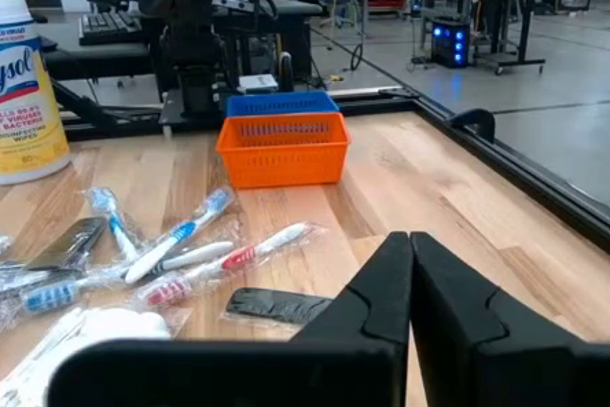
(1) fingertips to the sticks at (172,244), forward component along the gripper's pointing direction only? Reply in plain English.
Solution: The along-axis distance from the fingertips to the sticks at (172,244) works out to 0.262 meters.
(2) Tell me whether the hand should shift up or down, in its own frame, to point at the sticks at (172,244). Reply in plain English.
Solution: For pointing at the sticks at (172,244), the required vertical shift in the end effector's frame is down.
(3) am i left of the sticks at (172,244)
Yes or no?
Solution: No
